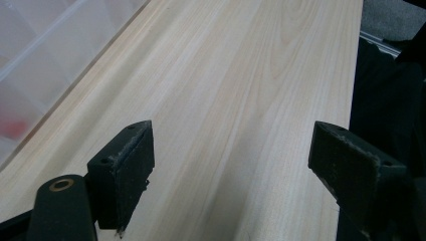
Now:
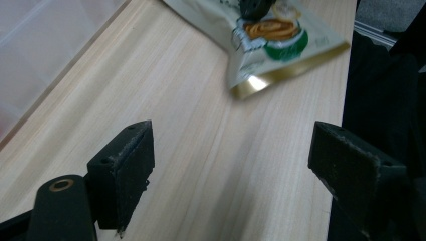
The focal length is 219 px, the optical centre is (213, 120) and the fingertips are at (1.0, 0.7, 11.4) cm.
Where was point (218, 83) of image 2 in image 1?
[232, 85]
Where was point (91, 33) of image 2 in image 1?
[111, 35]
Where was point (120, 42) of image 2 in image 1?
[137, 44]
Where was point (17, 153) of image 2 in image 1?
[41, 147]
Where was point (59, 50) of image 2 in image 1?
[83, 50]
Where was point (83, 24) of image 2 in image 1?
[104, 27]
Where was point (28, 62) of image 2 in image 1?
[56, 61]
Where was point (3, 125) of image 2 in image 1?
[29, 119]
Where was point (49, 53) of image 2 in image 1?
[74, 53]
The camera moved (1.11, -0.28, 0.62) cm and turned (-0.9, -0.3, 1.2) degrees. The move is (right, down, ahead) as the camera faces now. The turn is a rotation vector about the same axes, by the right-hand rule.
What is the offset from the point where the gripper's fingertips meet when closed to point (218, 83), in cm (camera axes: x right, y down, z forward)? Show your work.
Match in image 1: (232, 85)
Lens distortion: small
With the camera's turn undone = (232, 85) rotated by (0.9, 0.3, -1.2) degrees = (232, 81)
Shift in x = 232 - 218 = 14 px
Pixels from centre = 232 - 213 = 19 px
Depth = (focal length × move right - pixels from centre × move ahead) / shift = (219 × 1.11 - 19 × 0.62) / 14 = (243.09 - 11.78) / 14 = 231.31 / 14 = 16.5 cm
Right of the camera = (x - centre x) × depth / focal length = (218 - 213) × 16.5 / 219 = 0.4 cm
Down from the camera = (y - centre y) × depth / focal length = (83 - 120) × 16.5 / 219 = -2.8 cm
Offset = (right, down, depth) - fingertips = (0.4, -2.8, 16.5) - (1.0, 0.7, 11.4) = (-0.6, -3.5, 5.1) cm
Is that point where the fingertips would close? no
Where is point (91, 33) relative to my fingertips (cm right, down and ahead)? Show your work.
Match in image 1: (111, 35)
Lens distortion: small
With the camera's turn undone = (111, 35) rotated by (0.9, 0.3, -1.2) degrees = (110, 33)
Shift in x = 110 - 91 = 19 px
Pixels from centre = 110 - 213 = -103 px
Depth = (focal length × move right - pixels from centre × move ahead) / shift = (219 × 1.11 - (-103) × 0.62) / 19 = (243.09 - (-63.86)) / 19 = 306.95 / 19 = 16.2 cm
Right of the camera = (x - centre x) × depth / focal length = (91 - 213) × 16.2 / 219 = -9.0 cm
Down from the camera = (y - centre y) × depth / focal length = (33 - 120) × 16.2 / 219 = -6.4 cm
Offset = (right, down, depth) - fingertips = (-9.0, -6.4, 16.2) - (1.0, 0.7, 11.4) = (-10.0, -7.1, 4.8) cm
Is that point where the fingertips would close? no
